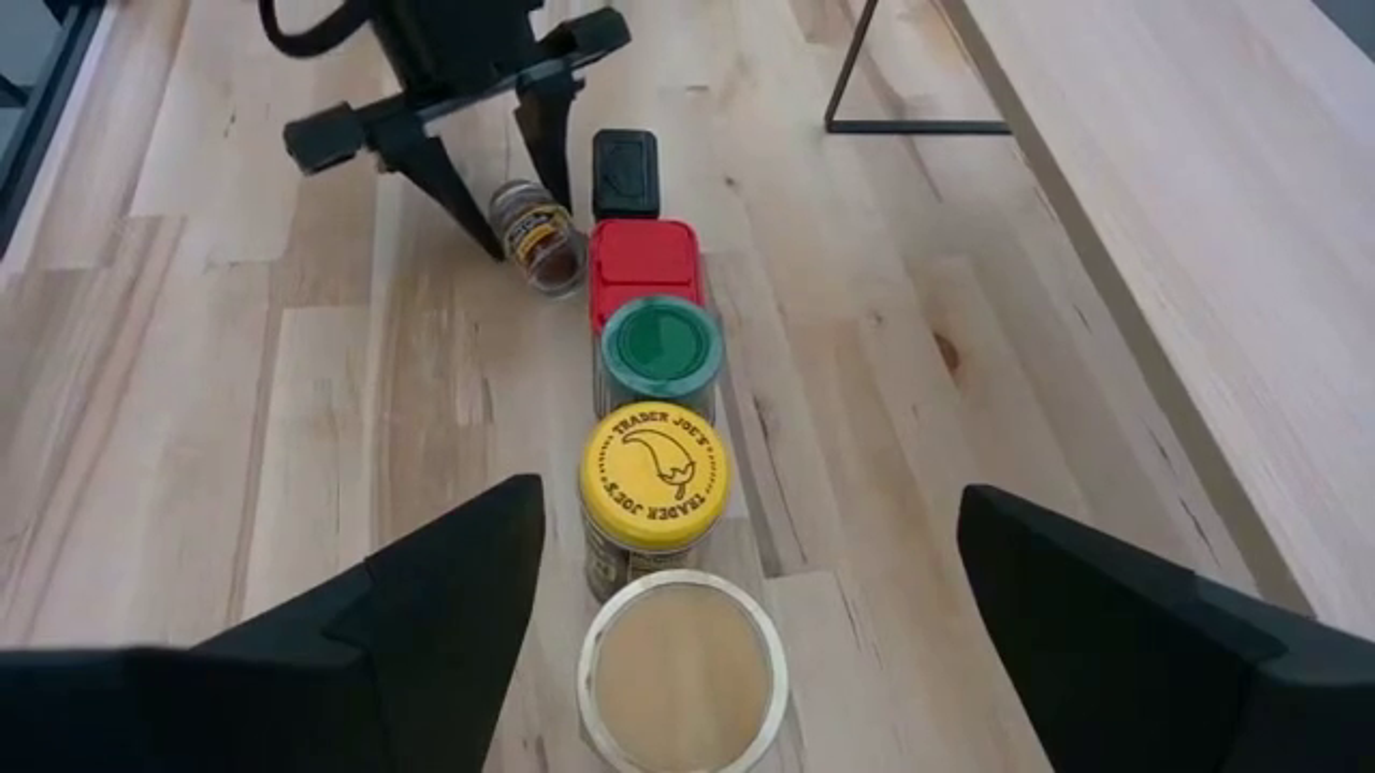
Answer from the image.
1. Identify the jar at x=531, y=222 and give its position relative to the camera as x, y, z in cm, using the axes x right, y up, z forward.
(-8.3, 8.9, 36.3)
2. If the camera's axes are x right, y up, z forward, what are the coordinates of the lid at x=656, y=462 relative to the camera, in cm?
(-1.1, -2.2, 22.2)
